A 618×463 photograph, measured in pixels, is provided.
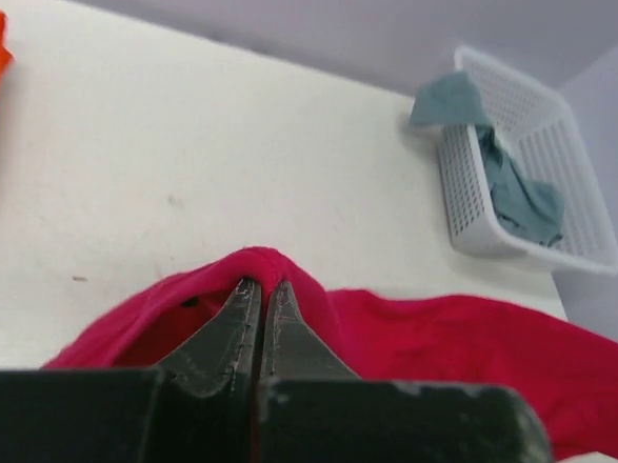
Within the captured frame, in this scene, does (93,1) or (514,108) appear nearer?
(93,1)

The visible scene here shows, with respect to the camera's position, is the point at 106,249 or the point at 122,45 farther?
the point at 122,45

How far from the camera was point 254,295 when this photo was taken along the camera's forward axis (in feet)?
0.407

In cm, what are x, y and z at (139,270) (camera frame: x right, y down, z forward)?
(-16.8, 3.9, 44.2)

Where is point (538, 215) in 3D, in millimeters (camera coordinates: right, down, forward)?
(359, -25, 731)

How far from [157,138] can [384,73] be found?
16.33 inches

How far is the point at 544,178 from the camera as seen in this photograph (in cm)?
81.7

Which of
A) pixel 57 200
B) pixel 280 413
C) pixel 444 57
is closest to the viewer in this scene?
pixel 280 413

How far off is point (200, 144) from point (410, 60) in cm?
39.3

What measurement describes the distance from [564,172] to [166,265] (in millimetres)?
682

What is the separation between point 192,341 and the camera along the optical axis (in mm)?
90

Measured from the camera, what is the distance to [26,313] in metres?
0.378

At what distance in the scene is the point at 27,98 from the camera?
462 mm

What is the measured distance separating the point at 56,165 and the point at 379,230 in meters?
0.401

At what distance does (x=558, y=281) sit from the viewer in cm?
80.0

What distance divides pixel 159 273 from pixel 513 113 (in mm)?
710

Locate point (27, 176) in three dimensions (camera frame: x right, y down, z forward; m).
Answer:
(-0.274, -0.054, 0.428)

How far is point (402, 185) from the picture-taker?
0.691 metres

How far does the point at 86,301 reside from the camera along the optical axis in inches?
15.99

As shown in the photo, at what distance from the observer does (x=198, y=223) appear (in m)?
0.498

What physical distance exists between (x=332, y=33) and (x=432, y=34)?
15.6 cm

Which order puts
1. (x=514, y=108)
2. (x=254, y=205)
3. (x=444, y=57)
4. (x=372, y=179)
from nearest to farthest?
(x=254, y=205), (x=372, y=179), (x=444, y=57), (x=514, y=108)

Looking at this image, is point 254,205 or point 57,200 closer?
point 57,200
